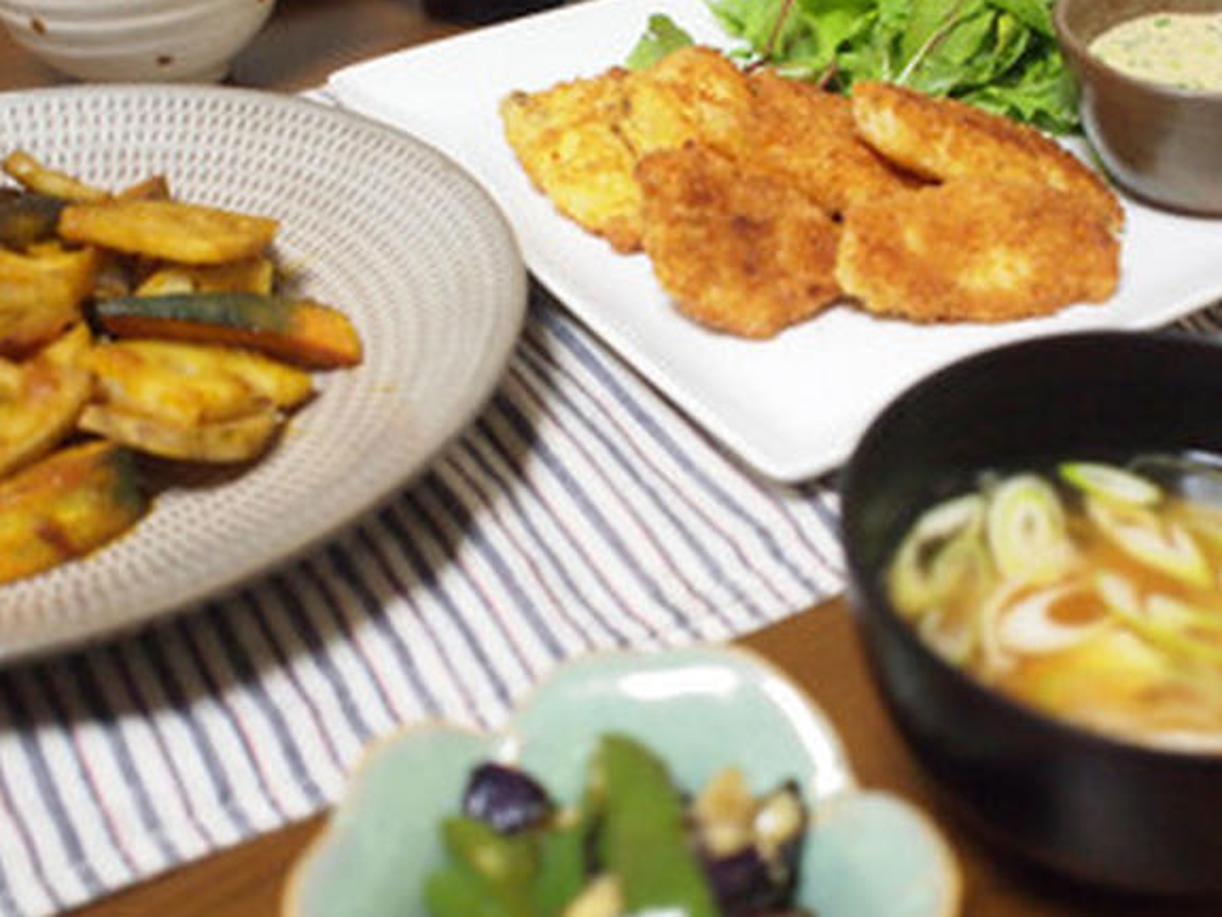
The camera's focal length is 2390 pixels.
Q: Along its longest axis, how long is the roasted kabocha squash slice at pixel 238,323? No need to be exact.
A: 7 cm.
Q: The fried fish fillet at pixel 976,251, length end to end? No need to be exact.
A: 8 cm.
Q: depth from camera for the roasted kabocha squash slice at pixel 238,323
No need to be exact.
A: 60 cm.
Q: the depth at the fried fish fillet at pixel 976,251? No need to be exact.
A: 65 cm.
